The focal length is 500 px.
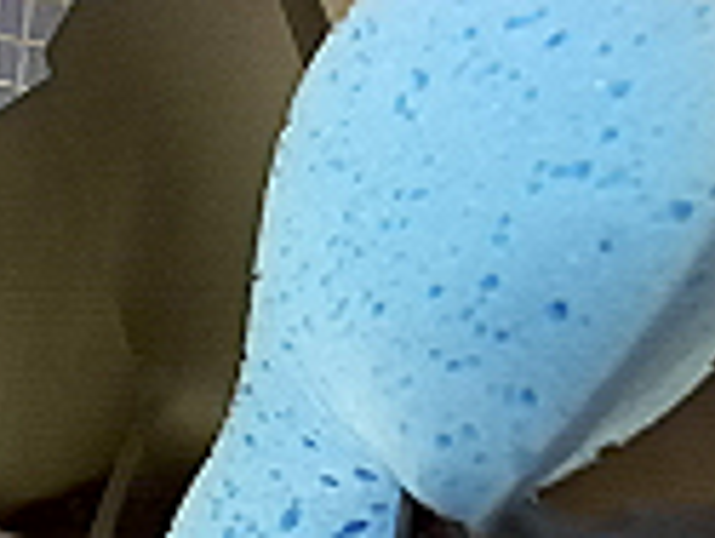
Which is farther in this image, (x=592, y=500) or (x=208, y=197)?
(x=208, y=197)

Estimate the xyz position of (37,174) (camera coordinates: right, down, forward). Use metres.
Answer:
(-0.195, -0.057, 0.303)

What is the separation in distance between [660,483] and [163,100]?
245 mm

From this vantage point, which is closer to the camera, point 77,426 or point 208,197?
point 208,197

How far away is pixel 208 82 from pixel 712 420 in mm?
226

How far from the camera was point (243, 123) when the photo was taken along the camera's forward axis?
0.211 m

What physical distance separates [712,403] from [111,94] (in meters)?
0.270

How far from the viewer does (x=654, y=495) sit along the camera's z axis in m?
0.161

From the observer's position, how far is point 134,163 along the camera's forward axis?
0.229 m

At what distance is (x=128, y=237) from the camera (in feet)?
0.752

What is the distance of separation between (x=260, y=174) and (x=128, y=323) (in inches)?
3.66

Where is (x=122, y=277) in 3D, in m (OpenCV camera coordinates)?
(-0.108, 0.004, 0.230)

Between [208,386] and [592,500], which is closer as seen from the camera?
[592,500]

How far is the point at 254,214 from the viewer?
0.208m

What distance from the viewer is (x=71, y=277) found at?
28.2 cm

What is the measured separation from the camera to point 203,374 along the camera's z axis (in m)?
0.215

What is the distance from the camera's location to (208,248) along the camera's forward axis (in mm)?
216

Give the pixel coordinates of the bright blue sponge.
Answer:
(523,248)
